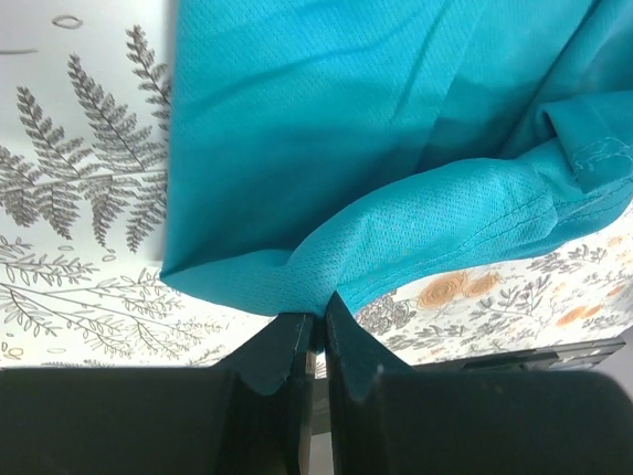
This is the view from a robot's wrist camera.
Work out how far point (46, 358) is from the camera's viewpoint. About 21.3 cm from the camera.
What is the depth value of point (239, 288)? I'd say 15.2 cm.
I want to know how far point (431, 141) is from the camera. Its depth is about 19.3 cm.
does point (285, 271) sit further than 7 cm away from the lens Yes
Which is farther out, point (180, 63) or point (250, 361)? Probably point (180, 63).
need distance point (180, 63) to point (250, 361) Just about 9.8 cm.
Let me check the distance from point (162, 106) to point (431, 141). About 11.3 cm apart.
depth from camera for point (162, 106) Roughly 14.5 cm.
